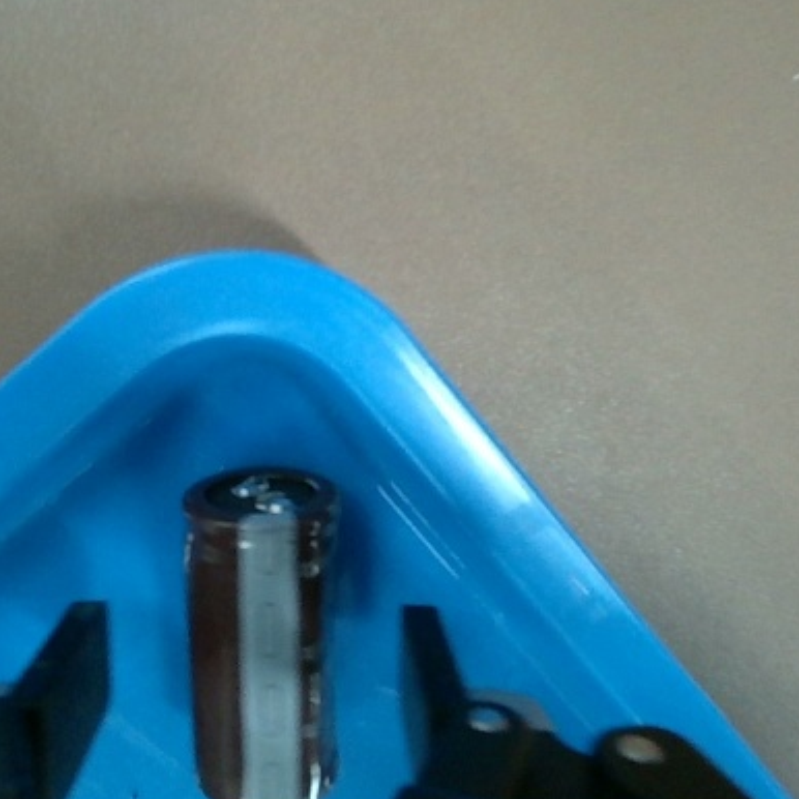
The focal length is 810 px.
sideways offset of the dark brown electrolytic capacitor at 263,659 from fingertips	0.4 cm right
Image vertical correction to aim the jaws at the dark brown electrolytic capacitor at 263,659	up
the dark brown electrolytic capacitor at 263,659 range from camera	13.9 cm
